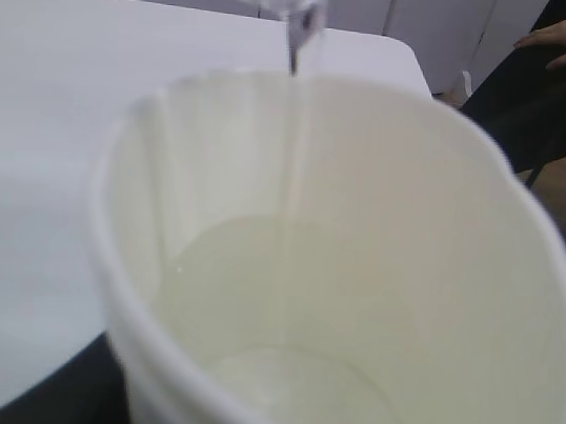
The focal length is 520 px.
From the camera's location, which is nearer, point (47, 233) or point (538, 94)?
point (47, 233)

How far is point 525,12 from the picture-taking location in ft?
4.09

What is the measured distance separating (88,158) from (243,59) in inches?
7.29

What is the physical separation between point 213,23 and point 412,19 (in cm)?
88.0

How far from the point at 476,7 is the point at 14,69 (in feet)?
3.73

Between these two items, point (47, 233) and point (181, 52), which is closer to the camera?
point (47, 233)

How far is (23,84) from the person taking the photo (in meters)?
0.36

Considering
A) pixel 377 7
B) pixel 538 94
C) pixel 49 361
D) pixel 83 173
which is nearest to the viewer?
pixel 49 361

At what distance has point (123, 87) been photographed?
0.38 metres

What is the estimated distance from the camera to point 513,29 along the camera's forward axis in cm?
127.7

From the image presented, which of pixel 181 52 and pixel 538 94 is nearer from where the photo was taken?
pixel 181 52

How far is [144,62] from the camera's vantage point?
41.1 centimetres

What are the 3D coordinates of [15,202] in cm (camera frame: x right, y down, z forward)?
(-14.1, -0.5, 27.1)

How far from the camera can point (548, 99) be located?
3.068 feet

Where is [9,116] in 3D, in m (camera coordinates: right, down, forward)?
(-0.175, -0.061, 0.328)

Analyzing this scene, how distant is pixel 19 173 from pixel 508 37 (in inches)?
50.81

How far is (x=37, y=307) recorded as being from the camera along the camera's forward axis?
22.5 cm

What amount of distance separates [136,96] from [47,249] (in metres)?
0.16

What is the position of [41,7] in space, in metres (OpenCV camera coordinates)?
(-0.217, -0.184, 0.459)

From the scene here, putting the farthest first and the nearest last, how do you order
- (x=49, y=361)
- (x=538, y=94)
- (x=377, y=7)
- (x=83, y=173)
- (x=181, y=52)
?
1. (x=377, y=7)
2. (x=538, y=94)
3. (x=181, y=52)
4. (x=83, y=173)
5. (x=49, y=361)

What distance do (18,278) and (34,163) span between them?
0.09 m

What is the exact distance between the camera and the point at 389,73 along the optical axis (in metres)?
0.46

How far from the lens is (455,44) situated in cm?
129.3
